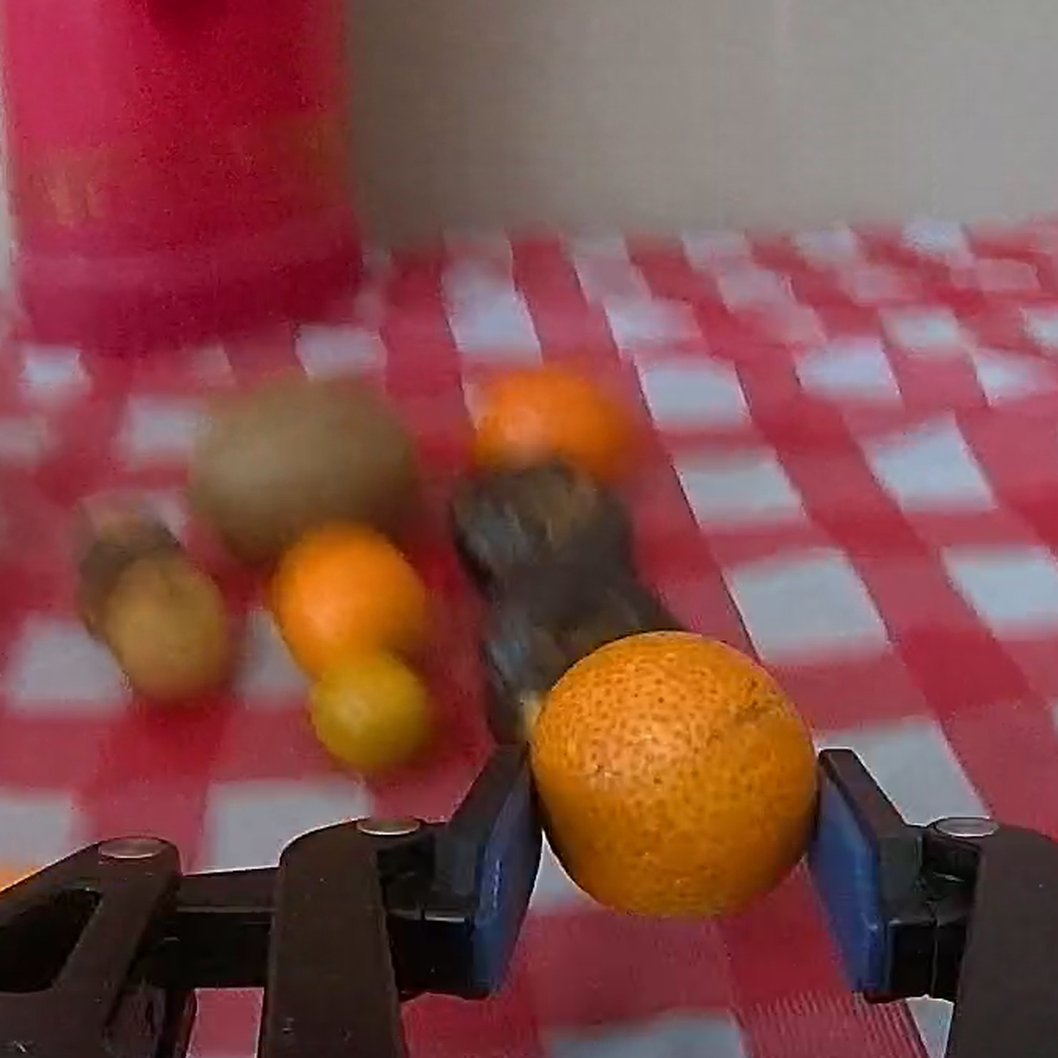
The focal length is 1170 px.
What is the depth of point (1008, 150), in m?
0.590
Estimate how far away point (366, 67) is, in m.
0.508
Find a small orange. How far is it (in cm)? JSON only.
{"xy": [672, 766], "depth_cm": 12.3}
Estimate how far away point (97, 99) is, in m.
0.354
